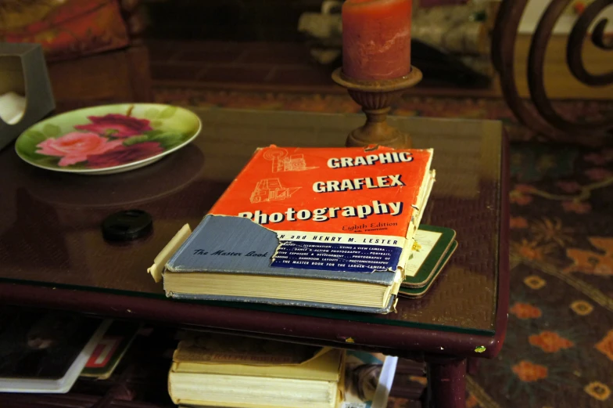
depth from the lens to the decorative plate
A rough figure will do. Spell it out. Nine hundred ninety-one millimetres
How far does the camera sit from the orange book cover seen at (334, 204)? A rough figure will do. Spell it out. Seven hundred sixty-eight millimetres
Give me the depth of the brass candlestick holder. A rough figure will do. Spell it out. Eight hundred eighty-four millimetres
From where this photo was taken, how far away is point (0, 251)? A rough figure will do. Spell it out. Eight hundred three millimetres
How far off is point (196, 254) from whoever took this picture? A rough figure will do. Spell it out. Seven hundred seventeen millimetres
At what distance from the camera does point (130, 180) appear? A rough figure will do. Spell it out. Nine hundred twenty-nine millimetres
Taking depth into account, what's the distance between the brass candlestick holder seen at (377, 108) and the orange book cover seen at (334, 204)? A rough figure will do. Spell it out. One hundred fifty-three millimetres
